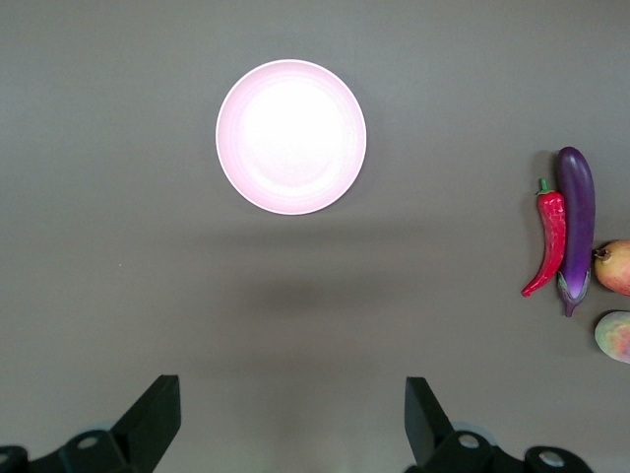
How far to the left or right of where the gripper is pointing is the pink plate seen at 289,123? (in inches) Round it. Format: JSON Use signs: + is right.
Answer: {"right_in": -1}
If we only count the gripper's forward direction, how far is the pink plate seen at 289,123 from the fingertips? (in inches) Round it. Format: JSON
Answer: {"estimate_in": 14}
